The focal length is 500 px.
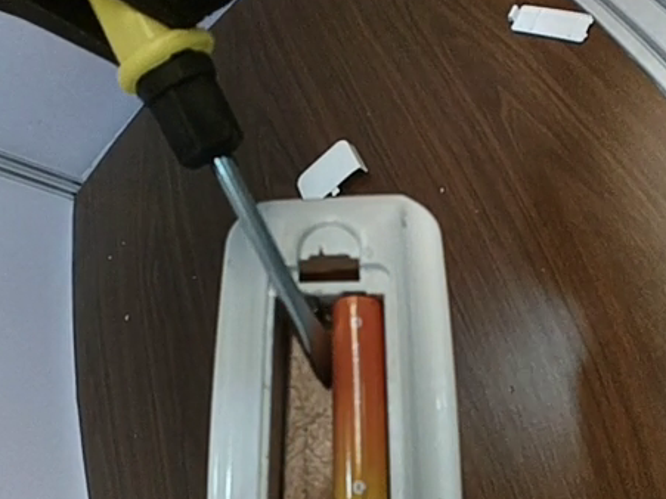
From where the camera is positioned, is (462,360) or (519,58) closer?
(462,360)

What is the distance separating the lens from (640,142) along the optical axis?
244 mm

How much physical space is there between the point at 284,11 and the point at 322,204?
1.586 ft

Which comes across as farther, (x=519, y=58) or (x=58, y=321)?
(x=58, y=321)

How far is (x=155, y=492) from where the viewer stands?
428 mm

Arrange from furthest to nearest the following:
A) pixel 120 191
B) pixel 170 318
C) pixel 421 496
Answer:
pixel 120 191 > pixel 170 318 > pixel 421 496

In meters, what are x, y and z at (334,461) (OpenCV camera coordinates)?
(0.000, 0.038, 0.083)

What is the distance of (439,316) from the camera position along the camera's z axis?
0.312 ft

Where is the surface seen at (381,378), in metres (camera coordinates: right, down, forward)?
(0.009, 0.023, 0.088)

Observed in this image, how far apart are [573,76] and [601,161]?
2.56 inches

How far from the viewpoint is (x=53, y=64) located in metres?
0.629

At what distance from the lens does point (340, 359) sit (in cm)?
9.1

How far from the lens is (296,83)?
455 millimetres

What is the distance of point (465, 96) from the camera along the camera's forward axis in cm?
32.9

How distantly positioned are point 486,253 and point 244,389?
228mm

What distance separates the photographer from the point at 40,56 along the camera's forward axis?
0.611 m

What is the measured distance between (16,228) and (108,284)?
24.9 centimetres

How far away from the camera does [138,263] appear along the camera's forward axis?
55.7 cm

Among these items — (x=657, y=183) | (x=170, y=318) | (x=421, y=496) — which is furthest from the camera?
(x=170, y=318)

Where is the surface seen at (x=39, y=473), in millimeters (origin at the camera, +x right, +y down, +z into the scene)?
(-375, 275, 508)

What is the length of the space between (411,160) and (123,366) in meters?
0.396

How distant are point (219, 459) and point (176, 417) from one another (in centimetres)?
39.2

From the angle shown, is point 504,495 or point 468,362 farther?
point 468,362
